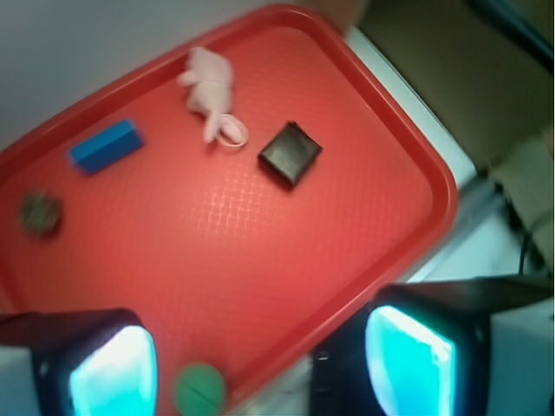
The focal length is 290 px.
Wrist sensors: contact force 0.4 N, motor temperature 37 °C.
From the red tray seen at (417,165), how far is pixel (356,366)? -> Taking depth into account, the red tray seen at (417,165) and pixel (356,366) are 8.6 inches apart.
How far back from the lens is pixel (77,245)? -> Pixel (77,245) is at a depth of 10.6 inches.
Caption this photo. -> Small objects on a red tray
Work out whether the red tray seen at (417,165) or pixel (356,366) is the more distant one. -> Of the red tray seen at (417,165) and pixel (356,366), the more distant from the viewpoint is the red tray seen at (417,165).
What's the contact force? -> 0.4 N
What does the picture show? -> A gripper with glowing cyan fingertips is over a red tray holding a blue block, a small pink toy, a dark square object, a round brownish object and a round green object.
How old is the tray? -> I can't tell the tray's age from a photo.
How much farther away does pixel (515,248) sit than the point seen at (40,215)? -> The offset in depth of pixel (515,248) relative to the point seen at (40,215) is 2.1 inches.
